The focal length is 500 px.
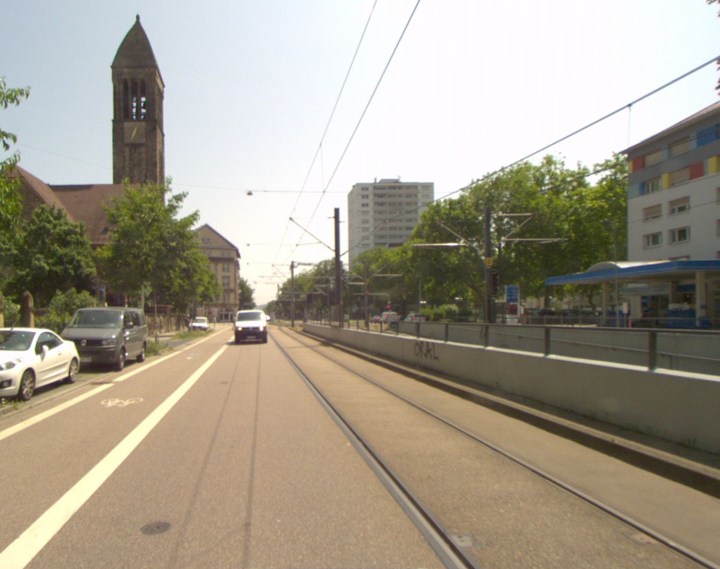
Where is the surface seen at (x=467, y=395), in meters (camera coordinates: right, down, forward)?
(1.84, 2.09, 9.85)

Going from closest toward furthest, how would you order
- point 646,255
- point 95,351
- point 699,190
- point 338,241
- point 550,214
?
point 95,351 < point 338,241 < point 699,190 < point 646,255 < point 550,214

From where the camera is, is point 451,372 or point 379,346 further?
point 379,346

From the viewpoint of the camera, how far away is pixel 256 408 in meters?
8.86

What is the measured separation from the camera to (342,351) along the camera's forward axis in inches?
841

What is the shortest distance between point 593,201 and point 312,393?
66.2m

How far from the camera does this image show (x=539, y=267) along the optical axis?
283 ft

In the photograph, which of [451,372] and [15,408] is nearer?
[15,408]

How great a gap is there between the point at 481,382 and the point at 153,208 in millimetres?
17407

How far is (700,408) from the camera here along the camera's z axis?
548 cm

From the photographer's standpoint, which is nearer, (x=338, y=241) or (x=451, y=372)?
(x=451, y=372)

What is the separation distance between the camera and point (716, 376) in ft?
50.8

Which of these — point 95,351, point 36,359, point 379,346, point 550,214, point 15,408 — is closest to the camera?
point 15,408

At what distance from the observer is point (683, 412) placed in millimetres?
5620

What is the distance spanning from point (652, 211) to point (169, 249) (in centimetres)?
5424

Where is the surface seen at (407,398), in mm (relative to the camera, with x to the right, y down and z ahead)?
(819, 2276, 10261)

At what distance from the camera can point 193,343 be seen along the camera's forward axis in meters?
29.5

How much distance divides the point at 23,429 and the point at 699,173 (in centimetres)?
6063

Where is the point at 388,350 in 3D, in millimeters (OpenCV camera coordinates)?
(697, 2158, 16467)

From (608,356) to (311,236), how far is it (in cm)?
1417

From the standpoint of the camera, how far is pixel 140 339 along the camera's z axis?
1609cm

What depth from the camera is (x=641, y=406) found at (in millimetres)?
6106

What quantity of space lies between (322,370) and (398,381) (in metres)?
3.11
